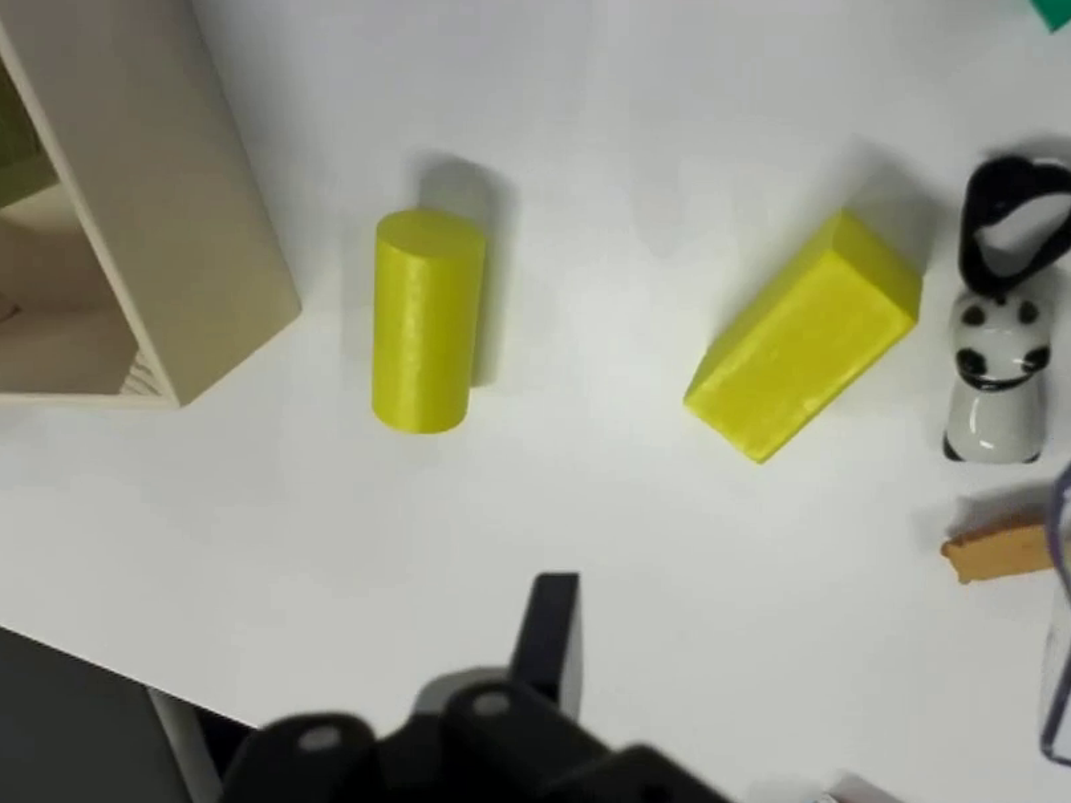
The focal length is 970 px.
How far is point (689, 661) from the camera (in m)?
0.376
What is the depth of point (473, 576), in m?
0.379
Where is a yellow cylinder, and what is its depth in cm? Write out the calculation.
Pixel: (426, 321)
Opposite edges: (423, 433), (432, 209)
Span in the image = √((432 − 423)² + (433 − 209)²) = 224 px
True span ≈ 6.8 cm
Depth = focal length × true span ÷ span in the image = 970 × 6.8 ÷ 224 = 29.4 cm
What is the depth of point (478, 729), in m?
0.111
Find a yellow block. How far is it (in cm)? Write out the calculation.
Pixel: (804, 339)
Opposite edges: (720, 434), (893, 247)
Span in the image = √((893 − 720)² + (434 − 247)²) = 255 px
True span ≈ 6.7 cm
Depth = focal length × true span ÷ span in the image = 970 × 6.7 ÷ 255 = 25.5 cm
